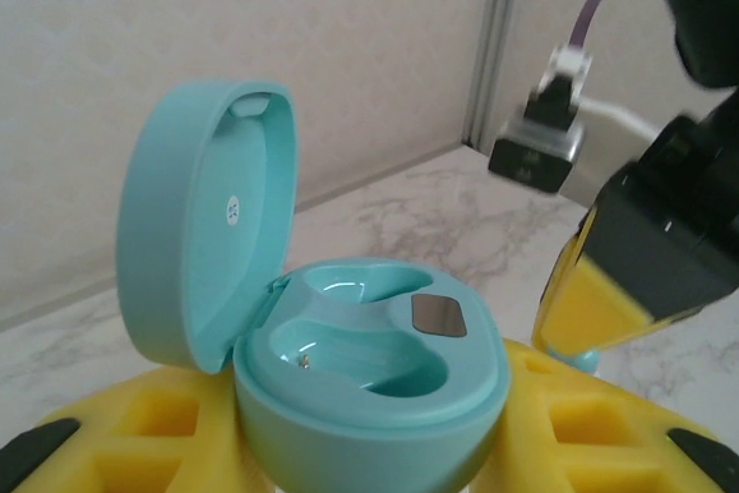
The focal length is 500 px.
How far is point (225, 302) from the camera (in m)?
0.084
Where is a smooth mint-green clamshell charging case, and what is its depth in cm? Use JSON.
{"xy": [372, 371], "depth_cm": 7.2}
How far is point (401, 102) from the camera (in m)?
0.822
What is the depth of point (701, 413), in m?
0.495
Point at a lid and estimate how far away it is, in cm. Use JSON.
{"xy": [209, 187], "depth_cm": 7.8}
